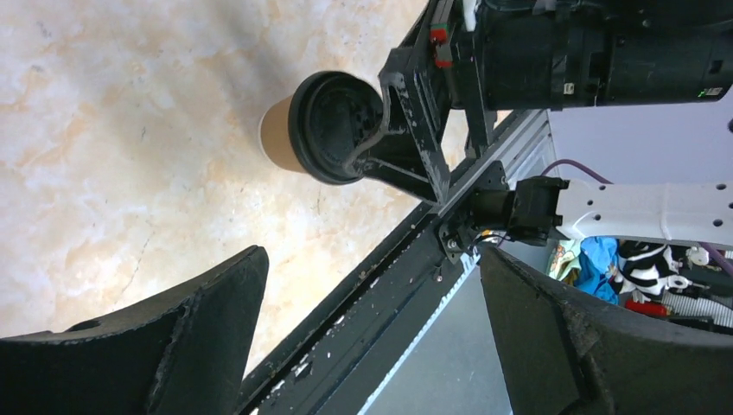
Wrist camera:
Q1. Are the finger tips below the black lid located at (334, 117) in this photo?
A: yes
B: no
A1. A

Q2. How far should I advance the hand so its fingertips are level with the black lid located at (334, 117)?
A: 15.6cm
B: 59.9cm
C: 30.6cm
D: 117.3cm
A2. A

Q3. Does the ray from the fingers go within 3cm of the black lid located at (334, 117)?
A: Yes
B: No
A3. B

